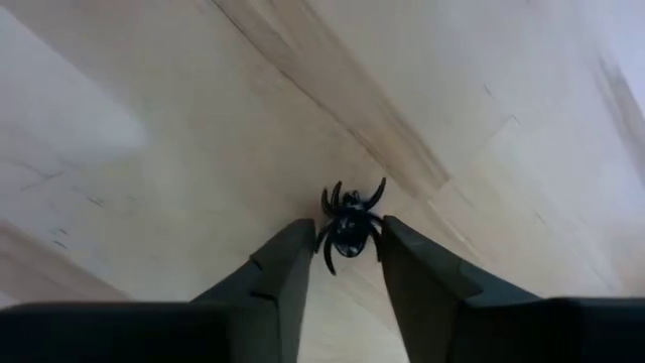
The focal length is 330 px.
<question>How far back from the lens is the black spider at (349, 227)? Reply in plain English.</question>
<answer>Roughly 10.6 centimetres from the viewpoint.</answer>
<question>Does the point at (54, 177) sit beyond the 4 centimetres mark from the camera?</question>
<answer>yes</answer>
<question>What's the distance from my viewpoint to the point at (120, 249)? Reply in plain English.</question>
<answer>9.4 centimetres.</answer>
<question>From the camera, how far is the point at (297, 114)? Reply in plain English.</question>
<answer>9.6 centimetres, roughly.</answer>
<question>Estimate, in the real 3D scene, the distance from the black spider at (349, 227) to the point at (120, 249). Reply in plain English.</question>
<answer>Best guess: 6.8 centimetres.</answer>
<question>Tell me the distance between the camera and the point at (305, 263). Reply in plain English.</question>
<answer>That's 9.1 centimetres.</answer>
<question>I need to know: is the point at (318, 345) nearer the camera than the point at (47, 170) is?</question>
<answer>no</answer>
